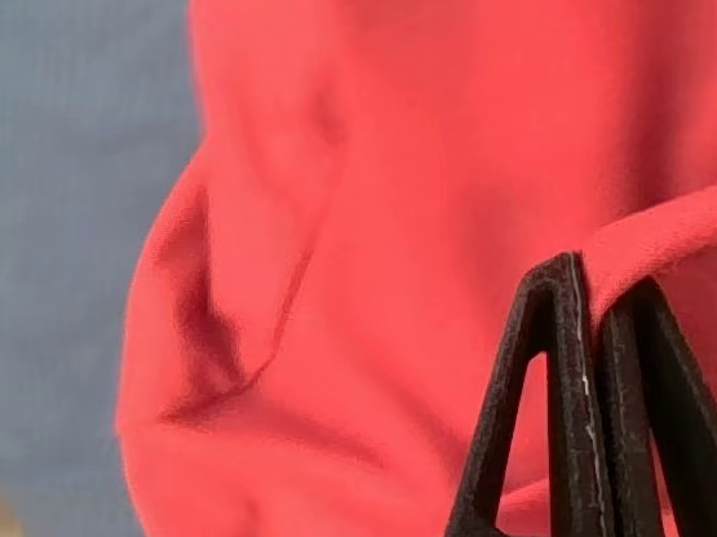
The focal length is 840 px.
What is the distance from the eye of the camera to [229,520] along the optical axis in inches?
7.89

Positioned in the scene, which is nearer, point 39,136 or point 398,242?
point 398,242

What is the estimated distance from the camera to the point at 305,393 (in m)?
0.195

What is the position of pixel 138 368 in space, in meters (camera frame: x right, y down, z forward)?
(-0.052, 0.025, 0.217)

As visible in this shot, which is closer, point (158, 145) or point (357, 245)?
point (357, 245)

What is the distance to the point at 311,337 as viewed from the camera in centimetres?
19.1

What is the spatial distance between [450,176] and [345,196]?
0.081 feet

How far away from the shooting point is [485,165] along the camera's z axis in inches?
6.48

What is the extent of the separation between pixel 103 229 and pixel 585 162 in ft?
0.594

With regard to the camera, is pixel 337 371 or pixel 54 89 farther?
pixel 54 89

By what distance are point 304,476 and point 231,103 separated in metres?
0.085

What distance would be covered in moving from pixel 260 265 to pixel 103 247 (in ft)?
0.361

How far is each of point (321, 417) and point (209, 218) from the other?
55 mm

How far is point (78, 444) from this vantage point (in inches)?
12.72

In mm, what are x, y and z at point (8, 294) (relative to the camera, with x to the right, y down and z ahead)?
(-124, 11, 331)

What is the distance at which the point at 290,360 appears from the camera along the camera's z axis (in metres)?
0.196

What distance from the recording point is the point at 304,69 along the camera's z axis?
0.183 meters

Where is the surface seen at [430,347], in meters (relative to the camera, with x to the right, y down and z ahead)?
(0.015, 0.017, 0.174)

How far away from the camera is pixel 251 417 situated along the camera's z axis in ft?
0.662

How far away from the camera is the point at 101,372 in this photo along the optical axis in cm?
30.5
